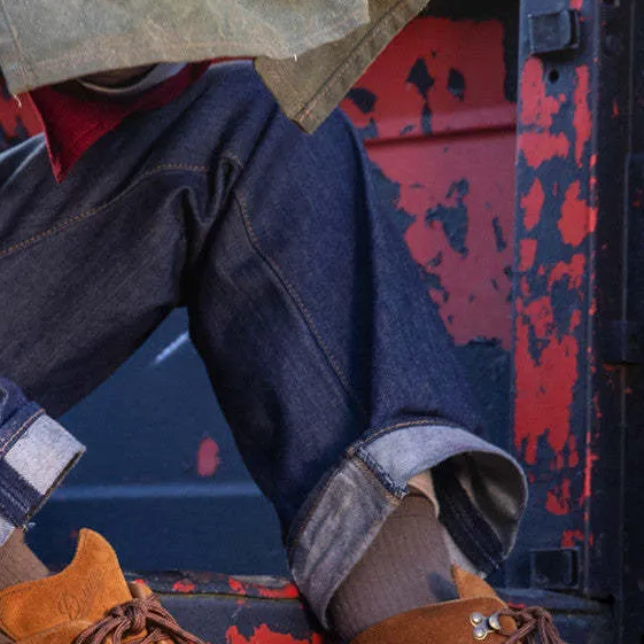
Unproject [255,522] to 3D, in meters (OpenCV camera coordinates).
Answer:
(-0.08, 0.25, 2.28)

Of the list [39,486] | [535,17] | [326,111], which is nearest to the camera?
[39,486]

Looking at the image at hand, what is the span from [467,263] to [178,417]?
0.45 m

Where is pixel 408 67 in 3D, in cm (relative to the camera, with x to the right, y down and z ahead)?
(10, -31, 230)

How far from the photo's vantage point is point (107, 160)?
1880mm

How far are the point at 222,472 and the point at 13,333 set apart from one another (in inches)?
20.1

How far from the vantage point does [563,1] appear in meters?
2.12

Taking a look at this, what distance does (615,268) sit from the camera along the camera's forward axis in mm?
2068

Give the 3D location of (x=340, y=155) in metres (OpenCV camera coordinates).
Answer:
(0.02, -0.17, 1.86)

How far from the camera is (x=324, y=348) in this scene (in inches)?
69.6

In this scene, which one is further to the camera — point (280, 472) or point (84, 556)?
point (280, 472)

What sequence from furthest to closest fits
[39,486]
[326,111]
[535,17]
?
[535,17] > [326,111] > [39,486]

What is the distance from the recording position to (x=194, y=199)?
6.01 ft

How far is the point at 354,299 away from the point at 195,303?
18cm

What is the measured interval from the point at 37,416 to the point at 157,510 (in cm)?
99

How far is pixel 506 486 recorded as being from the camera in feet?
5.87

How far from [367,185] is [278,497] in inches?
12.8

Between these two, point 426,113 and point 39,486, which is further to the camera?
point 426,113

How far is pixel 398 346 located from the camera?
1748 millimetres

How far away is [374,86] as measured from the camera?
232 centimetres

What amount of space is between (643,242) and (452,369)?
1.24ft

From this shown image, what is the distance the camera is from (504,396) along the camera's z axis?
84.6 inches

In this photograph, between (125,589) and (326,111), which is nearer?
(125,589)
